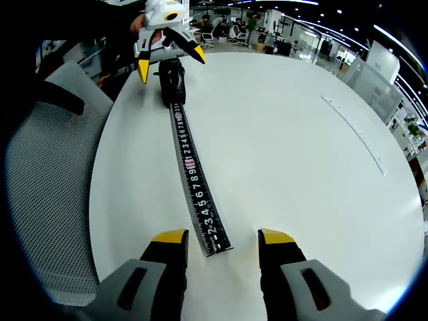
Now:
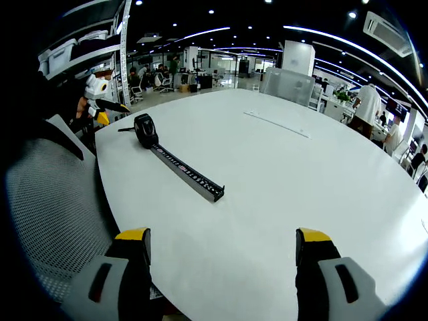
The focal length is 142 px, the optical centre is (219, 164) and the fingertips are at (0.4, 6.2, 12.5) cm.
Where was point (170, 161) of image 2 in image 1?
[179, 134]
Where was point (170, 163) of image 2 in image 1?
[176, 137]
